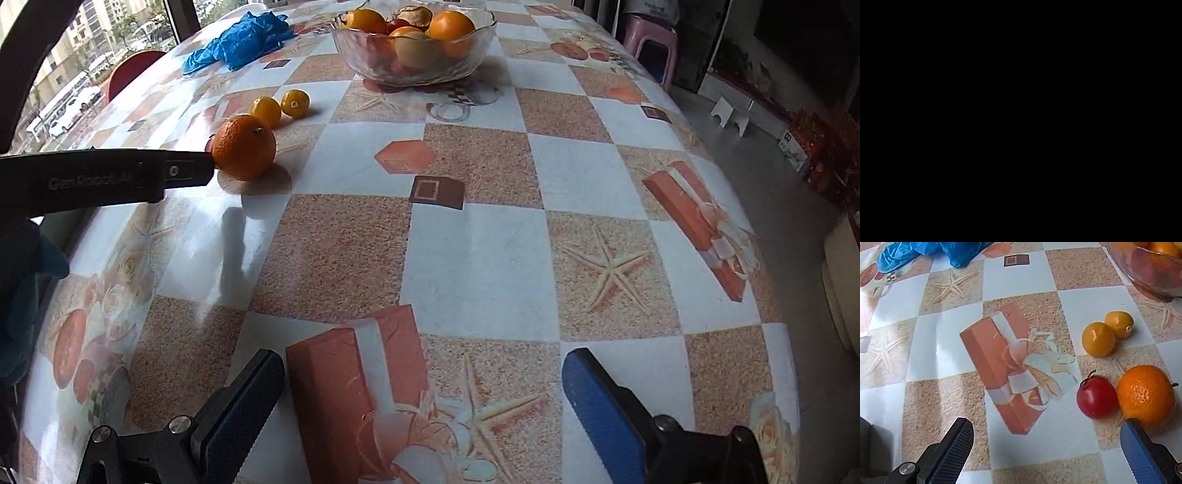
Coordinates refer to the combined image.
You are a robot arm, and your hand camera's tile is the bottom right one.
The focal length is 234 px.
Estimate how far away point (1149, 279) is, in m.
0.168
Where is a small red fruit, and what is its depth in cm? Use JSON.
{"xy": [1096, 398], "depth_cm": 12.3}
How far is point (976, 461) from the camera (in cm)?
12.3
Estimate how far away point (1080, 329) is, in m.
0.170
